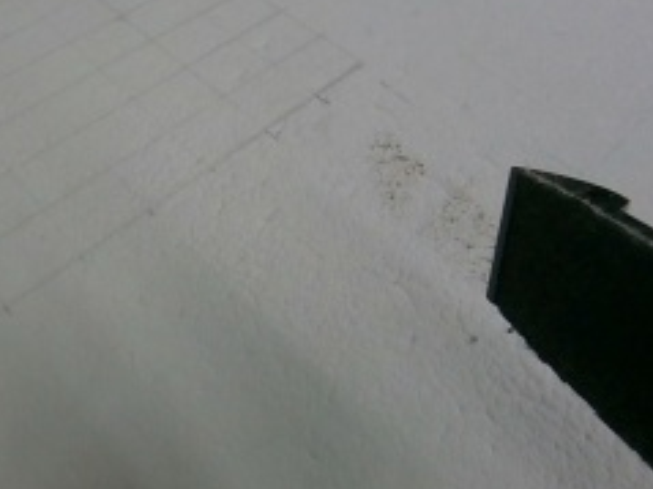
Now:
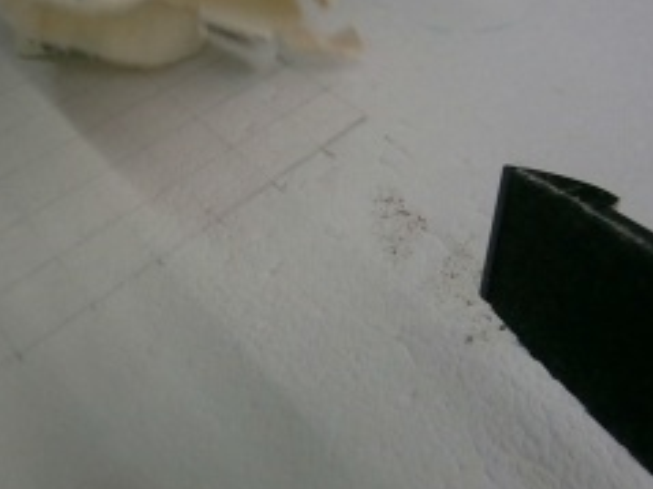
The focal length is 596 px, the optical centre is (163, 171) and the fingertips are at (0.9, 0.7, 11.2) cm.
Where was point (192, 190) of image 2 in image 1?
[183, 140]
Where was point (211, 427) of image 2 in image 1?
[206, 375]
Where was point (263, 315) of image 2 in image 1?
[258, 262]
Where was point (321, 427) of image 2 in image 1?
[318, 372]
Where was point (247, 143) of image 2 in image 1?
[239, 91]
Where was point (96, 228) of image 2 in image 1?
[84, 179]
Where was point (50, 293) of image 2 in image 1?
[38, 245]
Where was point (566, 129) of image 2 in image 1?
[568, 72]
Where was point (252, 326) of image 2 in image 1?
[247, 273]
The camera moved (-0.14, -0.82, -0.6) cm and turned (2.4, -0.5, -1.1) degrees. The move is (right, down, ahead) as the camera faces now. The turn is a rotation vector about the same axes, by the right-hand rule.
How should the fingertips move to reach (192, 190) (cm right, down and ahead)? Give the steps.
In image 1: (183, 140)
Lens distortion: small
With the camera's turn undone = (183, 140) rotated by (-2.4, 0.5, 1.1) degrees = (189, 165)
Shift in y = 165 - 190 = -25 px
Pixels from centre = 165 - 171 = -6 px
Depth = (focal length * move down - pixels from centre * move ahead) / shift = (596 * (-0.82) - (-6) * (-0.6)) / (-25) = (-488.72 - 3.6) / (-25) = -492.32 / (-25) = 19.7 cm
Right of the camera = (x - centre x) * depth / focal length = (192 - 163) * 19.7 / 596 = 1.0 cm
Down from the camera = (y - centre y) * depth / focal length = (190 - 171) * 19.7 / 596 = 0.6 cm
Offset = (right, down, depth) - fingertips = (1.0, 0.6, 19.7) - (0.9, 0.7, 11.2) = (0.1, -0.1, 8.5) cm
Between the fingers? no
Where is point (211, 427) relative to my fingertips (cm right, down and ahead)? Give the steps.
In image 1: (206, 375)
Lens distortion: small
With the camera's turn undone = (206, 375) rotated by (-2.4, 0.5, 1.1) degrees = (208, 404)
Shift in y = 404 - 427 = -23 px
Pixels from centre = 404 - 171 = 233 px
Depth = (focal length * move down - pixels from centre * move ahead) / shift = (596 * (-0.82) - 233 * (-0.6)) / (-23) = (-488.72 - (-139.8)) / (-23) = -348.92 / (-23) = 15.2 cm
Right of the camera = (x - centre x) * depth / focal length = (211 - 163) * 15.2 / 596 = 1.2 cm
Down from the camera = (y - centre y) * depth / focal length = (427 - 171) * 15.2 / 596 = 6.5 cm
Offset = (right, down, depth) - fingertips = (1.2, 6.5, 15.2) - (0.9, 0.7, 11.2) = (0.3, 5.8, 4.0) cm
Between the fingers? no
